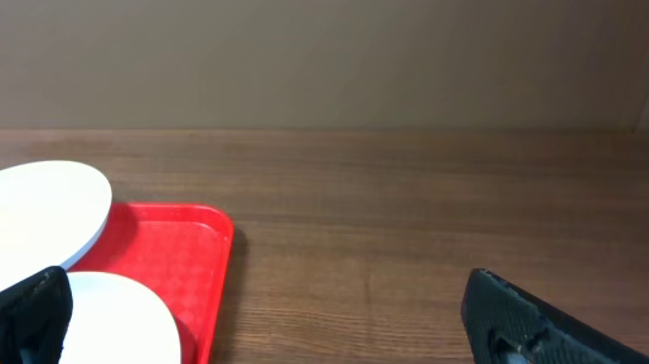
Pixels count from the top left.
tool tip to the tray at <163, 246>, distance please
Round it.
32 centimetres
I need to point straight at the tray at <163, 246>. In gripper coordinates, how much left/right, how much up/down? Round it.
left: 10 centimetres / down: 18 centimetres
